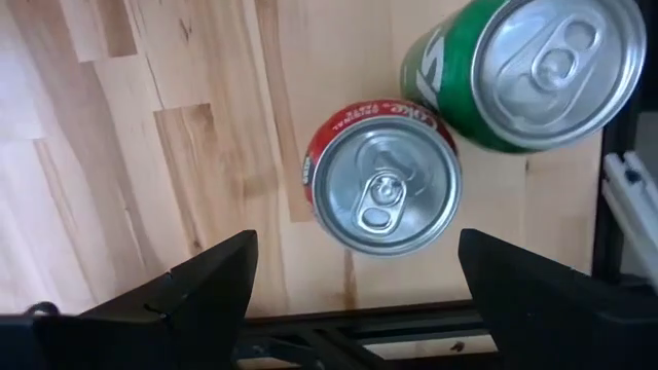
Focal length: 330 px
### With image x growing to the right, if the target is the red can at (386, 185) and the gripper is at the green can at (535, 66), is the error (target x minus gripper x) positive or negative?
negative

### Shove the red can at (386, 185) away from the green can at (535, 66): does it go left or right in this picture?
left

